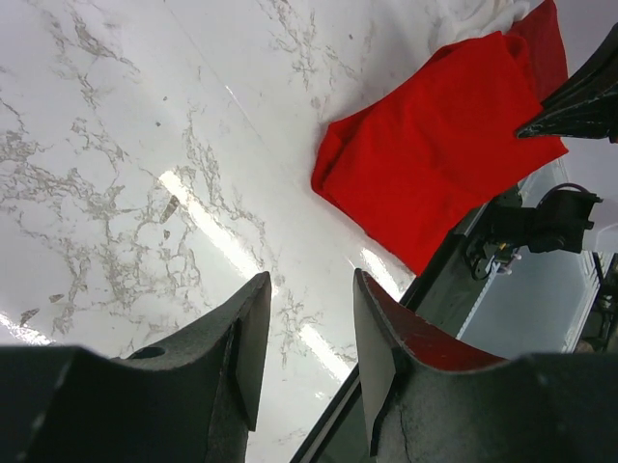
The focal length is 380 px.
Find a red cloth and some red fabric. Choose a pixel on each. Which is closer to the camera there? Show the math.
Red cloth: pixel (435, 149), depth ≈ 40.8 cm
Red fabric: pixel (539, 29), depth ≈ 56.1 cm
Comparison: 40.8 < 56.1
Answer: red cloth
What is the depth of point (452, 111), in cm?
38.3
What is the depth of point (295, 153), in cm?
39.9
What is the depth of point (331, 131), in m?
0.407
